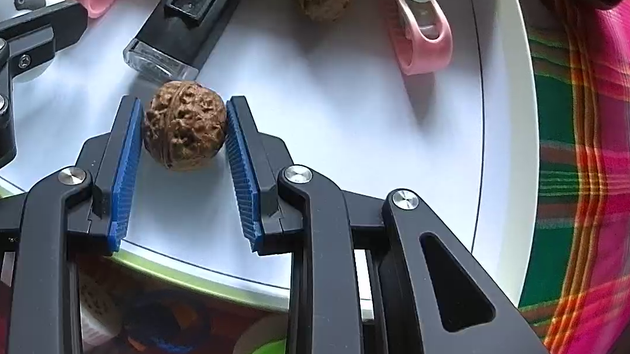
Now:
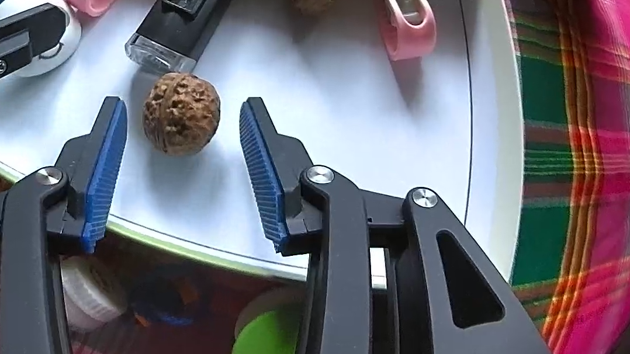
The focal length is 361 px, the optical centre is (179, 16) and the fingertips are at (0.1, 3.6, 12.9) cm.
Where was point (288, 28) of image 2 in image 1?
[297, 38]
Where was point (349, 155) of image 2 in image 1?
[356, 170]
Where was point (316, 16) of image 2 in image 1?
[327, 25]
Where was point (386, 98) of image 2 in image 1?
[397, 113]
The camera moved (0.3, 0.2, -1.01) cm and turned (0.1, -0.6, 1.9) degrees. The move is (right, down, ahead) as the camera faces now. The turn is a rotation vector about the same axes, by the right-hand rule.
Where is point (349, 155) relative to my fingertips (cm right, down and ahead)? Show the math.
Match in image 1: (356, 170)
Lens distortion: too large to triangulate
Depth by eye ~ 11.7 cm
Right of the camera ~ 6.4 cm
Down from the camera ~ 5.2 cm
From the fingertips = (right, down, depth) - fingertips = (6.4, 5.2, 11.7) - (0.1, 3.6, 12.9) = (6.3, 1.6, -1.2) cm
Would closing now pinch that exact spot? no
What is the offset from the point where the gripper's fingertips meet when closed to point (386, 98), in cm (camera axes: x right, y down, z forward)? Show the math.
Match in image 1: (397, 113)
Lens distortion: too large to triangulate
Depth by eye ~ 12.5 cm
Right of the camera ~ 8.3 cm
Down from the camera ~ 3.3 cm
From the fingertips = (right, down, depth) - fingertips = (8.3, 3.3, 12.5) - (0.1, 3.6, 12.9) = (8.2, -0.3, -0.4) cm
Would closing now pinch that exact spot? no
